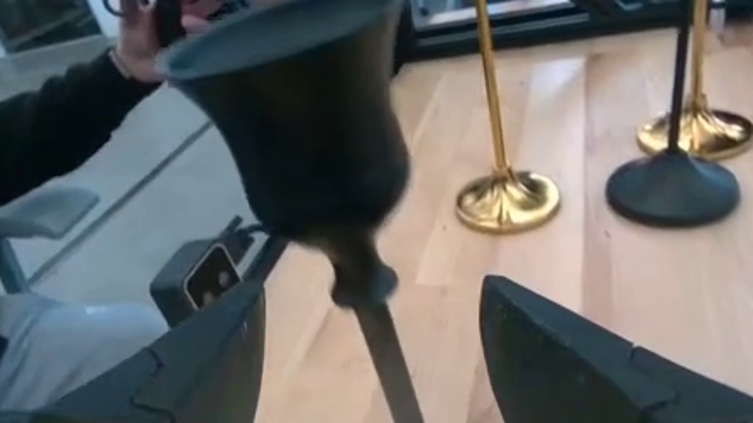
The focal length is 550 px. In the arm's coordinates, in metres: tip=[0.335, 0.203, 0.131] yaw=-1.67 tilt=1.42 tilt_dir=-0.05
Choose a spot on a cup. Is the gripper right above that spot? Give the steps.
Cup: at (295, 85)
Going straight down, the gripper lands at: (377, 298)
Gap right in the image ≈ 0.000 m
Gap up in the image ≈ -0.023 m (as if seen from straight overhead; perspective puts the point's pixel above the landing spot)
Image right, in the arm's axes = (cos(yaw), sin(yaw)) = (cos(-1.67), sin(-1.67)) = (-0.099, -0.995)
Image up, in the arm's axes = (-sin(yaw), cos(yaw)) = (0.995, -0.099)
Move = gap right * image right + gap up * image up = 0.000 * (-0.099, -0.995) + (-0.023) * (0.995, -0.099) = (-0.023, 0.002) m
Target = tip + move = (0.335, 0.203) + (-0.023, 0.002) = (0.312, 0.205) m
Length of the move = sqrt((-0.023)^2 + 0.002^2) = 0.023 m
Lined up (within 0.02 m)? 0.023 >= 0.02, so no
